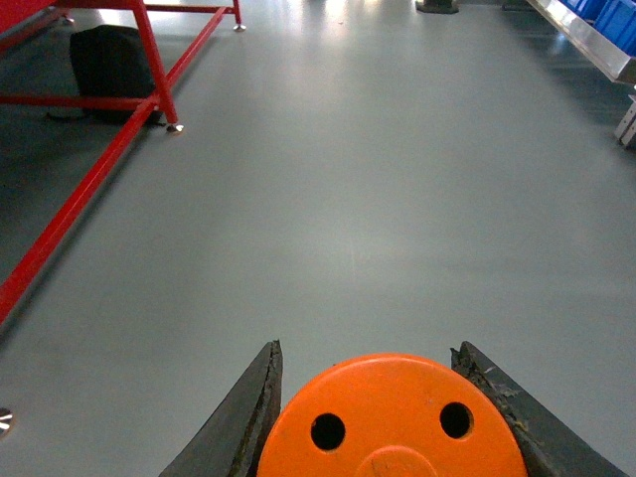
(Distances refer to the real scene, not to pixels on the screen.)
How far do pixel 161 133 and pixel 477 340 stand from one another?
5.661 feet

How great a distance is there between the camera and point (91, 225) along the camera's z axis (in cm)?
153.3

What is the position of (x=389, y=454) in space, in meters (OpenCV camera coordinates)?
(0.010, 0.034, 0.066)

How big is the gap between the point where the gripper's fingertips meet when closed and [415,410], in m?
0.03

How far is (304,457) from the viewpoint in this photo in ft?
0.22

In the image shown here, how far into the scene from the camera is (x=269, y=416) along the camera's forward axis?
0.272 feet

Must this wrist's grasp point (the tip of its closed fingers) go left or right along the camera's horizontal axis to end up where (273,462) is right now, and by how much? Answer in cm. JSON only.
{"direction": "left", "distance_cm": 1.8}

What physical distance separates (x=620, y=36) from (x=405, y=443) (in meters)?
2.49

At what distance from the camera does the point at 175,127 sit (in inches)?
78.71

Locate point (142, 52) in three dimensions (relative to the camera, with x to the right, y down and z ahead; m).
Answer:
(-0.861, -0.923, 1.871)

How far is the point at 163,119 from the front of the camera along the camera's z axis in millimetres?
2078

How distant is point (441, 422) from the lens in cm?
7.1

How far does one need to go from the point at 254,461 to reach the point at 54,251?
167.0 cm

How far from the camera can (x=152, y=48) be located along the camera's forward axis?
5.603ft

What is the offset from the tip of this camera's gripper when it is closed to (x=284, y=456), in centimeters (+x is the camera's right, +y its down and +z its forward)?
(-1.6, 1.2, -3.4)

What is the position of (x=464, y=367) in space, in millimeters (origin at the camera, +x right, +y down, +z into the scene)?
(29, 25, 84)

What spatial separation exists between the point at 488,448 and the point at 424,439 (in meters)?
0.01

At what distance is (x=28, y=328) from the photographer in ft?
4.00

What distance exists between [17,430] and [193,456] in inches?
51.01

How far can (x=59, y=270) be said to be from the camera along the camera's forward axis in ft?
4.52
